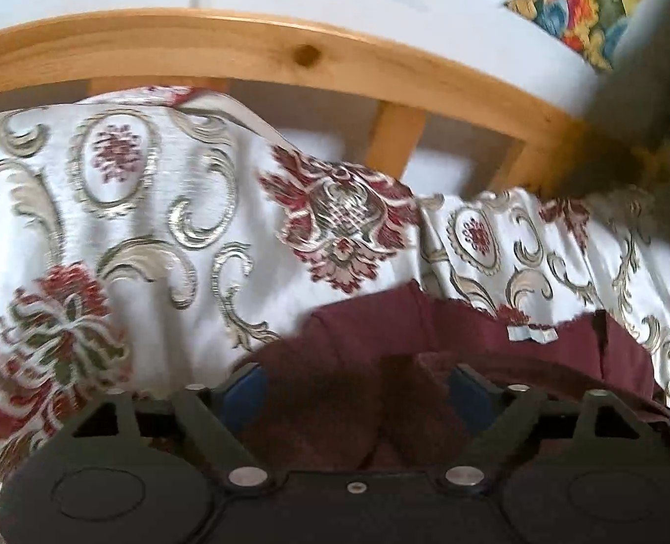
distance camera to the spot at pixel (360, 354) (cm) ... 22.7
distance camera to the maroon garment near (403, 331) (cm) ... 25.0
sensor-to-spot at pixel (197, 457) distance (cm) ... 6.7
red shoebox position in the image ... Not in view.
